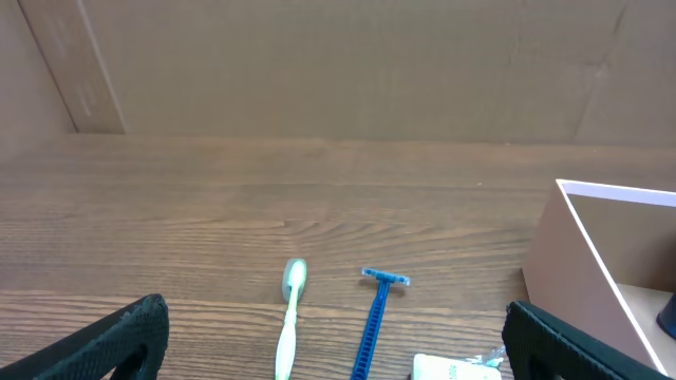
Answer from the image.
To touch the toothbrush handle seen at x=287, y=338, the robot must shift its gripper 3.8 centimetres to the left, 14.0 centimetres down and 11.1 centimetres forward.
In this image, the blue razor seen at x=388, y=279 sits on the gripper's right.
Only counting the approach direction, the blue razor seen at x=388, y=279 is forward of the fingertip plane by 17.2 centimetres.
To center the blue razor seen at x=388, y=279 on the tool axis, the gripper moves 4.4 centimetres to the right and 13.5 centimetres down.
